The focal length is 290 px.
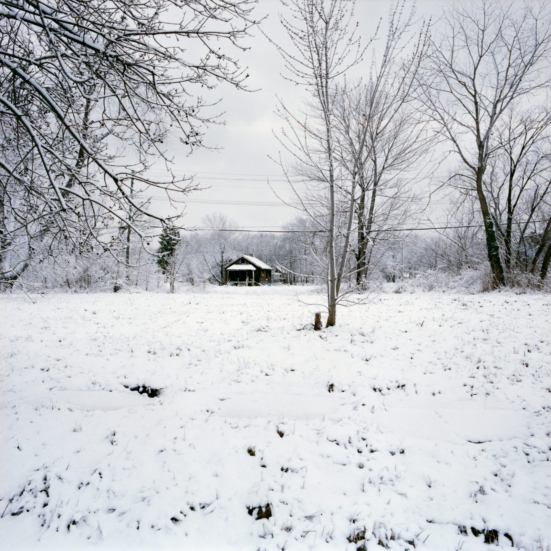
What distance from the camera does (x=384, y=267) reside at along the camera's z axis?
44.4m

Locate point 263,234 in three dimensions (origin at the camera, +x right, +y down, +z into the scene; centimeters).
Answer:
(-284, -1013, 7219)

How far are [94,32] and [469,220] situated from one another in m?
25.2

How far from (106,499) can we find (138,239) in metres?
2.63

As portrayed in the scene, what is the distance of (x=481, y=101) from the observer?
44.6ft

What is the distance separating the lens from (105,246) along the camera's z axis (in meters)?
3.37

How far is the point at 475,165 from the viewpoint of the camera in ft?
50.3

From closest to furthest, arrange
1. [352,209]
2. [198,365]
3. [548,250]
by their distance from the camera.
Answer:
[198,365]
[352,209]
[548,250]

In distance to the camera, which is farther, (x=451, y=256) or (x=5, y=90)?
(x=451, y=256)

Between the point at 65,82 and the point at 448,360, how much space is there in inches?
267

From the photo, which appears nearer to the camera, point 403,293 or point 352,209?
point 352,209

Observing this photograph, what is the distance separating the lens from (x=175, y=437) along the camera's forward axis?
11.2 feet

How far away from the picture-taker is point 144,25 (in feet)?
10.2

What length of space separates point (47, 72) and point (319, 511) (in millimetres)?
5587

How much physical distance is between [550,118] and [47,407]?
20.2 m

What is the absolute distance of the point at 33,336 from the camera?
6.75 metres

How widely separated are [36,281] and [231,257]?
119 ft

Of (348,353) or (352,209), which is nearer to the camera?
(348,353)

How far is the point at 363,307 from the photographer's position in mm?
10000

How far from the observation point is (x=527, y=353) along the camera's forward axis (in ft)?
16.7

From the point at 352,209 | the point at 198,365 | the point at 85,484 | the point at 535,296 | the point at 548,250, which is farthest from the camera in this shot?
the point at 548,250

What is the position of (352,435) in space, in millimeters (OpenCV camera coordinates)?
(916, 1896, 3477)

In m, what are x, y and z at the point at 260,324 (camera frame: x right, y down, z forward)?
(-0.40, 1.30, 7.77)
